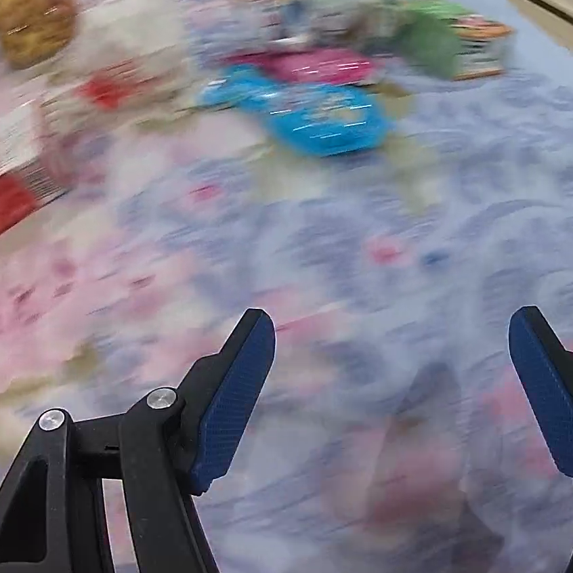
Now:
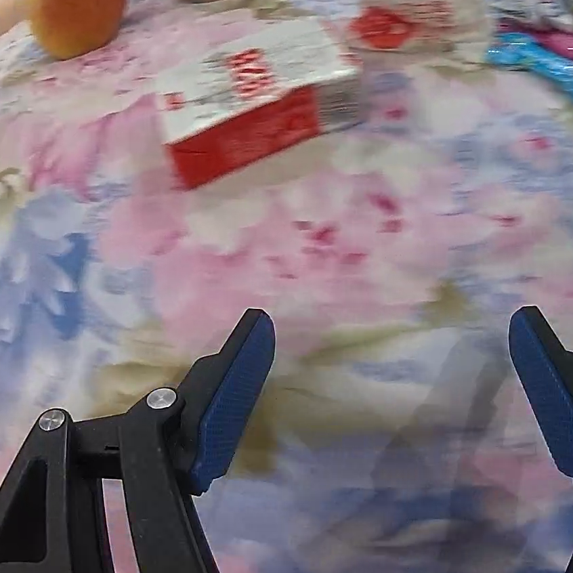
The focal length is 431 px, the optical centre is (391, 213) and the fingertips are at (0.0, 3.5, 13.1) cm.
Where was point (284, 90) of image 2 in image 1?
out of view
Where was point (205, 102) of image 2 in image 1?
out of view
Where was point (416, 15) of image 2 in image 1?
[117, 76]
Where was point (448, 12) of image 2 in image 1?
[136, 69]
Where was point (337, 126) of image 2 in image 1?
[51, 197]
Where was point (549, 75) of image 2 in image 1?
[254, 109]
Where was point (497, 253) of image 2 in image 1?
[123, 316]
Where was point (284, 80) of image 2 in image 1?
out of view
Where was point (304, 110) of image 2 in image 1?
[17, 190]
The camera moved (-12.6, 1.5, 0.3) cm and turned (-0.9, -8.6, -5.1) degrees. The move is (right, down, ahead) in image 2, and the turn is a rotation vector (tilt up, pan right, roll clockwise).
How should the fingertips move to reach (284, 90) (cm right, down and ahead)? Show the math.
Match in image 1: out of view, so can't triangulate
Depth by eye ≈ 16.7 cm
Right of the camera ≈ -4.4 cm
Down from the camera ≈ -5.0 cm
Offset = (right, down, depth) - fingertips = (-4.4, -5.0, 16.7) - (0.0, 3.5, 13.1) = (-4.4, -8.5, 3.6) cm
Would closing now pinch that exact spot? no
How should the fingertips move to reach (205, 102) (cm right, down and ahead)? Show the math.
Match in image 1: out of view, so can't triangulate
Depth by eye ≈ 16.4 cm
Right of the camera ≈ -7.8 cm
Down from the camera ≈ -4.7 cm
Offset = (right, down, depth) - fingertips = (-7.8, -4.7, 16.4) - (0.0, 3.5, 13.1) = (-7.8, -8.2, 3.3) cm
Would closing now pinch that exact spot? no
